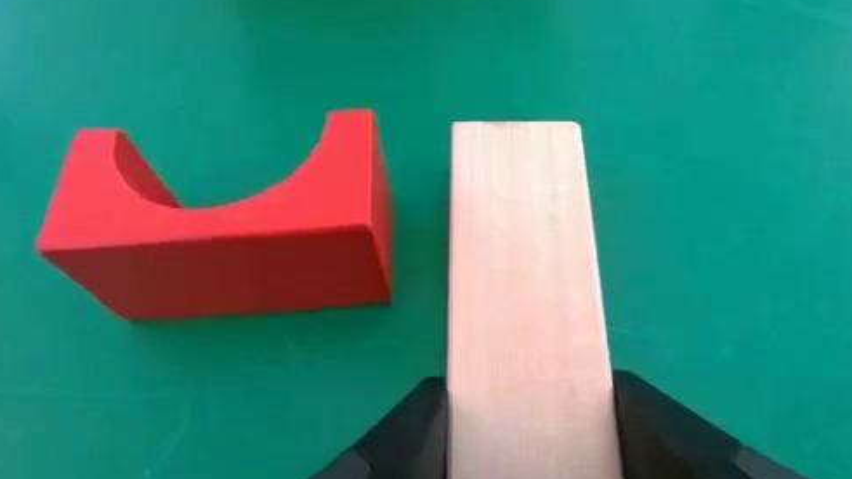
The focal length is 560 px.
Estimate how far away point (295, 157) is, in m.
0.14
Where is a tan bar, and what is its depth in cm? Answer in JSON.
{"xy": [514, 283], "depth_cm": 10.2}
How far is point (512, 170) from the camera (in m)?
0.11
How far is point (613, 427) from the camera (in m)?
0.09
